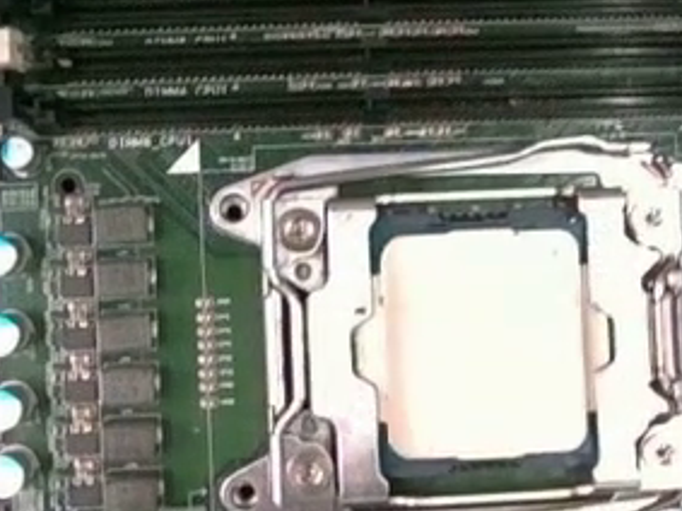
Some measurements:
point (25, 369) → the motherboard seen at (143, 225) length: 4 centimeters
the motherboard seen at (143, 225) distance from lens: 18 centimeters
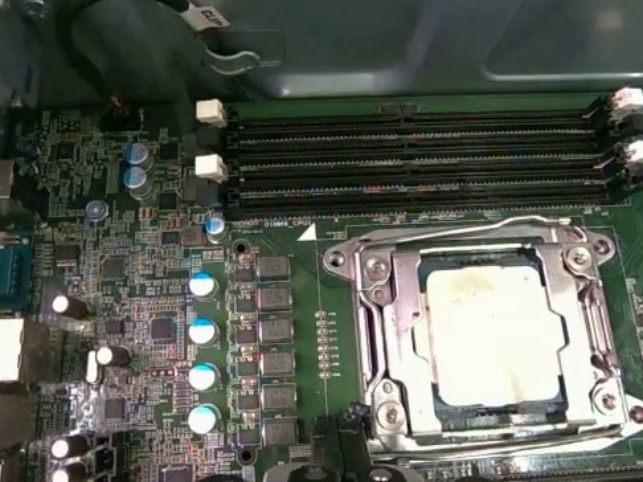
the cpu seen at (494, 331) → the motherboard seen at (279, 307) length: 7 centimeters
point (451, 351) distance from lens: 17 centimeters
